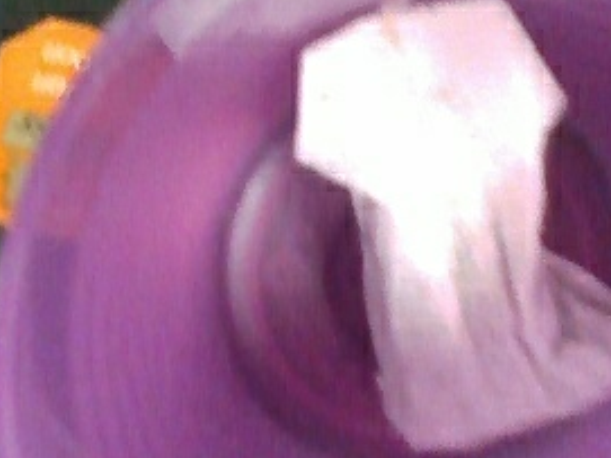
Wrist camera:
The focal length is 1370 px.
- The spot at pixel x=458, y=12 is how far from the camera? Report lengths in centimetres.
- About 13.7 cm.
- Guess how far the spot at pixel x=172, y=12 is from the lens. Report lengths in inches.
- About 3.7 in.
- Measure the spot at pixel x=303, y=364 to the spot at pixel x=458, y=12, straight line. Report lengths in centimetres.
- About 5.8 cm.
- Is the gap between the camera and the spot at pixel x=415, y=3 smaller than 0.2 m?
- Yep.
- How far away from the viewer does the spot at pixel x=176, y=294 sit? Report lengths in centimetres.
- About 15.4 cm.
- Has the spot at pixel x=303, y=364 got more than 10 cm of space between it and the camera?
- Yep.
